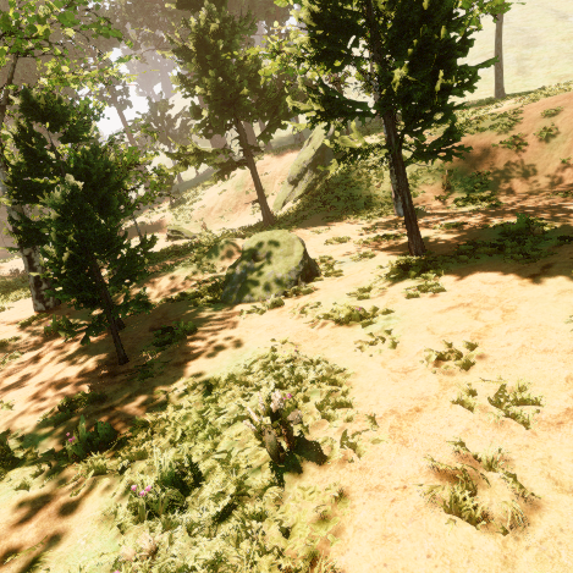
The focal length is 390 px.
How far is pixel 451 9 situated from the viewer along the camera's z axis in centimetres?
726

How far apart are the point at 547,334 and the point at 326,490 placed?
3585mm

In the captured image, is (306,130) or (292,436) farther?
(306,130)

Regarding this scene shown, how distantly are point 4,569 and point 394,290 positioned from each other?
22.9 feet

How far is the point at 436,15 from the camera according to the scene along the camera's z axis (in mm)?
7656

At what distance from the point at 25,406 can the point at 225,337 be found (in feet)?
12.0

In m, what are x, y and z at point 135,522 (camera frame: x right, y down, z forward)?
(-1.44, 2.22, 3.97)

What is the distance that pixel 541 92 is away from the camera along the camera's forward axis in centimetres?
1975

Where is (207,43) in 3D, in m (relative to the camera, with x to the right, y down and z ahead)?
(-3.64, -11.23, 17.19)

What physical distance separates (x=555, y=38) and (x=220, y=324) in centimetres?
5283

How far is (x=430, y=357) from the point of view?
5.24 metres

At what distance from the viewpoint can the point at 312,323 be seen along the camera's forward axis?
7643mm

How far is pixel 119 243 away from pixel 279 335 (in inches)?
141

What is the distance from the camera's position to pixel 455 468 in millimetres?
3409

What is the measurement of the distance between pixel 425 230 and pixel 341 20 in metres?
6.72

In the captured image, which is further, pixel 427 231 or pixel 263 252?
pixel 427 231

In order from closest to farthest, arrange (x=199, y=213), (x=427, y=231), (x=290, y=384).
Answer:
(x=290, y=384) → (x=427, y=231) → (x=199, y=213)

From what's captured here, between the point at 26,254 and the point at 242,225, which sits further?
the point at 242,225

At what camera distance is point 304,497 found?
369 centimetres

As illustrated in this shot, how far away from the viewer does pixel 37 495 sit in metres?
4.74

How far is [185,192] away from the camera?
36293 mm

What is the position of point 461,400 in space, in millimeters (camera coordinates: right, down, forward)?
(1930, 1231, 4381)

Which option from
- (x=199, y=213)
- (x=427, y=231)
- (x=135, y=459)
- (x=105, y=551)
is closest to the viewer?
(x=105, y=551)
